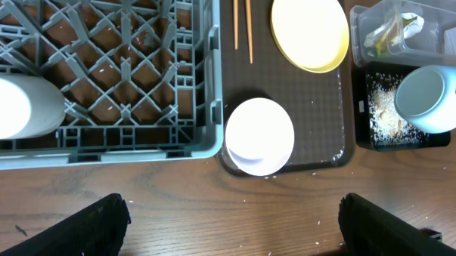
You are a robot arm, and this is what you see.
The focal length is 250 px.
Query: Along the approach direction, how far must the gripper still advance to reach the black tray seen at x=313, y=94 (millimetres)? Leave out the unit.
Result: 383
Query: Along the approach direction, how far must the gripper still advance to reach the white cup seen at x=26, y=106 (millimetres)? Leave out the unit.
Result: 138
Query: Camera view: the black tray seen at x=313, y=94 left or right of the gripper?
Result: right
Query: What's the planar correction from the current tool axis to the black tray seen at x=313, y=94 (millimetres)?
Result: right: 163, down: 94
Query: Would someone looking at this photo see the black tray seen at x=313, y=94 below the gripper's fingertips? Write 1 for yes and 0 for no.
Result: 0
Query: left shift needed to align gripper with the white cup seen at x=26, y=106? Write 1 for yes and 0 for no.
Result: 1
